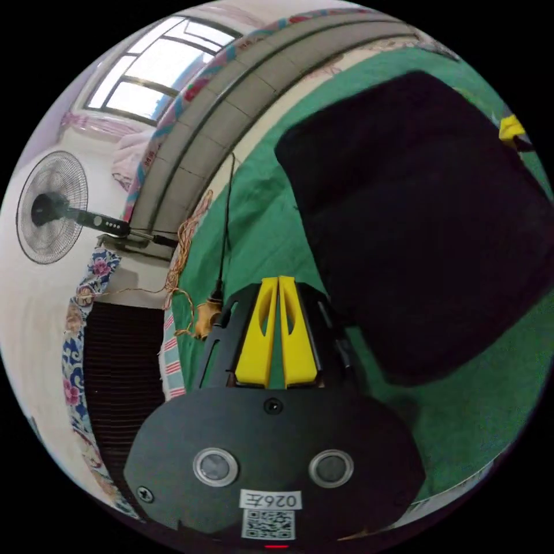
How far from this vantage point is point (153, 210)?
0.775 metres

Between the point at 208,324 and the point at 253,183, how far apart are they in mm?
309

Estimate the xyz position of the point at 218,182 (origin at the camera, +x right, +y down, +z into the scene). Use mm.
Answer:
(-212, -347, 484)

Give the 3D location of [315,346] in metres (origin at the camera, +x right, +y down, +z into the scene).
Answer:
(0.018, 0.031, 0.073)

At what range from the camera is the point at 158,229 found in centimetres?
88.5

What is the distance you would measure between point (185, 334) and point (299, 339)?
0.488 metres

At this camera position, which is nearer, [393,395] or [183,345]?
[393,395]

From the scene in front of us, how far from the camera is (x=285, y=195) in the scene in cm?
26.6

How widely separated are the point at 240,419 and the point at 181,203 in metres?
1.149

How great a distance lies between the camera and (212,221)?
405 millimetres

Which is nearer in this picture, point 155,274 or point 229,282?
point 229,282

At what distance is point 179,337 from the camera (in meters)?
0.470

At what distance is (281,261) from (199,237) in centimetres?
33.9

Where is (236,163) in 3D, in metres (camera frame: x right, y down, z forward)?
(-0.127, -0.356, 0.405)

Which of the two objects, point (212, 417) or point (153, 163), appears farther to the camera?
point (153, 163)

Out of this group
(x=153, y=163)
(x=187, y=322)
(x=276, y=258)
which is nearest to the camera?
(x=276, y=258)

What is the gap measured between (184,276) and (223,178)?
1.145 feet

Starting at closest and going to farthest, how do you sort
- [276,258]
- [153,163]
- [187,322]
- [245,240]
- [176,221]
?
1. [276,258]
2. [245,240]
3. [187,322]
4. [153,163]
5. [176,221]

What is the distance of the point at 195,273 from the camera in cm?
42.6

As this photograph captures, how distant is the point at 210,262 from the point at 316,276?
29.2cm

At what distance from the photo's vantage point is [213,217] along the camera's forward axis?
0.405m

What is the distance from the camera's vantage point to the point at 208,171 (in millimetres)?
783

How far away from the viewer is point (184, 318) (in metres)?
0.455
